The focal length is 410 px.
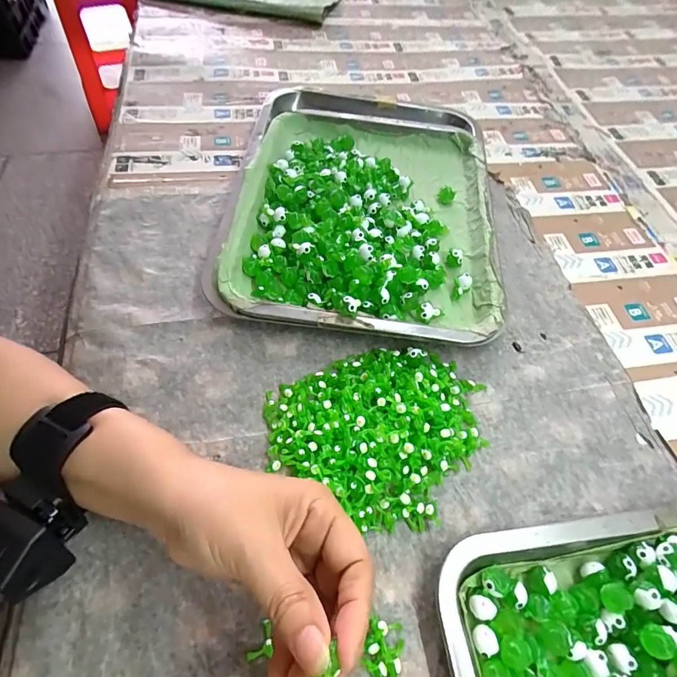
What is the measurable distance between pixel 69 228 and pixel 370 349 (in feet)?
4.509

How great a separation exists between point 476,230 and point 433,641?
1.120ft

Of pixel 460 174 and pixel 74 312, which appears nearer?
pixel 74 312

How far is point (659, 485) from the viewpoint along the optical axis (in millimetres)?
298

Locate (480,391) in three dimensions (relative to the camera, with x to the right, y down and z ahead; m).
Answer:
(0.114, 0.042, 0.326)

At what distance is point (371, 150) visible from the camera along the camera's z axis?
0.481m

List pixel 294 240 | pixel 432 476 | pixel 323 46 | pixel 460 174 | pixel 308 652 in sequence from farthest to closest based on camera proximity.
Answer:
1. pixel 323 46
2. pixel 460 174
3. pixel 294 240
4. pixel 432 476
5. pixel 308 652

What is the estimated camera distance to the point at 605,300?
15.40 inches

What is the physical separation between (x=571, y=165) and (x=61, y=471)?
0.599 m

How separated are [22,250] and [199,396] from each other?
1367 mm

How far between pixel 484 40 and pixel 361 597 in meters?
0.819

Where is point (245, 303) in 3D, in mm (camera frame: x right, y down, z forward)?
(-74, -28, 324)

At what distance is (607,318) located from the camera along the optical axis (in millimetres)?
380

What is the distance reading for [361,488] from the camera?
0.269m

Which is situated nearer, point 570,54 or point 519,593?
point 519,593

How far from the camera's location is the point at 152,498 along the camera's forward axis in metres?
0.199

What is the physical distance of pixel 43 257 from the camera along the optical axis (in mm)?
1268

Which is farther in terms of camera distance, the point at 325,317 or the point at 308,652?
the point at 325,317

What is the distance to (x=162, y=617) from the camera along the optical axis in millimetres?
235

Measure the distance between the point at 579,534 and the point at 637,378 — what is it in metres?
0.164

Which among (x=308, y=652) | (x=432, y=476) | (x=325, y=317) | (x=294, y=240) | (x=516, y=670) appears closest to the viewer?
(x=308, y=652)

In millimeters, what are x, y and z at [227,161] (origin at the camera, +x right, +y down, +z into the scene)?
(-126, -200, 459)

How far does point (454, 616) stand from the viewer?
9.10 inches
